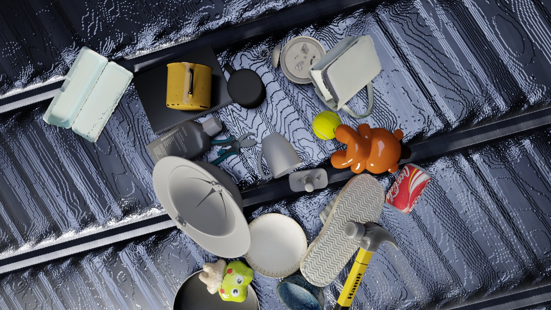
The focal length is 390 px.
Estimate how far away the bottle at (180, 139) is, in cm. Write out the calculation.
Opposite edges: (153, 160), (221, 122)
Physical span: about 17.6 cm
Span in the image = sqrt((221 - 153)^2 + (160 - 122)^2) = 78 px
Depth = focal length * physical span / span in the image = 390 * 17.6 / 78 = 88.0 cm
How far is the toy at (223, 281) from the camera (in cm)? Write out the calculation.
Opposite edges: (199, 277), (253, 277)
Physical span: about 12.1 cm
Span in the image = 253 - 199 = 54 px
Depth = focal length * physical span / span in the image = 390 * 12.1 / 54 = 87.4 cm
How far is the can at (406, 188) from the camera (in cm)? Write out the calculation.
Opposite edges: (421, 167), (395, 208)
Physical span: about 10.6 cm
Span in the image = sqrt((421 - 395)^2 + (208 - 167)^2) = 49 px
Depth = focal length * physical span / span in the image = 390 * 10.6 / 49 = 84.4 cm
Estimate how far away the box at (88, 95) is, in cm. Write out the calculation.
Opposite edges: (105, 56), (64, 128)
Physical span: about 19.3 cm
Span in the image = sqrt((105 - 64)^2 + (128 - 56)^2) = 83 px
Depth = focal length * physical span / span in the image = 390 * 19.3 / 83 = 90.7 cm
